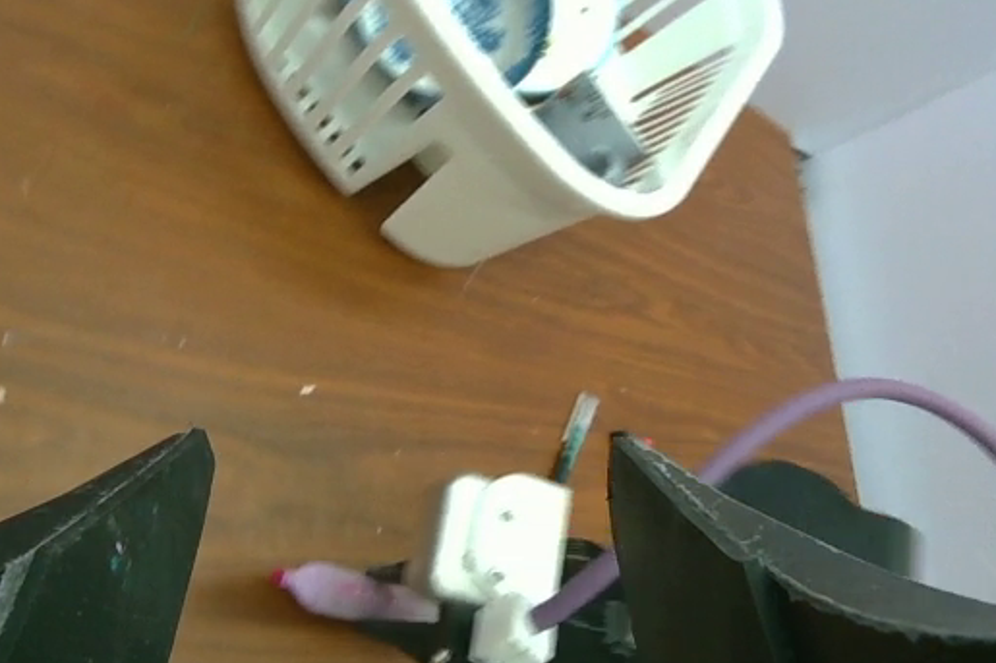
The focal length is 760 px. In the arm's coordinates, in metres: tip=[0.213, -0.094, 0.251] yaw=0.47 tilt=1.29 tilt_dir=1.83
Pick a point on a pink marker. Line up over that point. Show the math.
Pink marker: at (329, 590)
Spot straight below the gripper: (92, 553)
Gap right in the picture ≈ 0.109 m
Gap up in the picture ≈ -0.012 m
Picture right, in the arm's axes = (cos(yaw), sin(yaw)) = (cos(0.47), sin(0.47)) = (0.892, 0.453)
Picture up, in the arm's axes = (-sin(yaw), cos(yaw)) = (-0.453, 0.892)
Move = gap right × picture right + gap up × picture up = 0.109 × (0.892, 0.453) + (-0.012) × (-0.453, 0.892) = (0.103, 0.039) m
Target = tip + move = (0.213, -0.094) + (0.103, 0.039) = (0.316, -0.055) m
Distance to move = √(0.103² + 0.039²) = 0.110 m
Lined up already (within 0.02 m)? 0.110 ≥ 0.02, so no
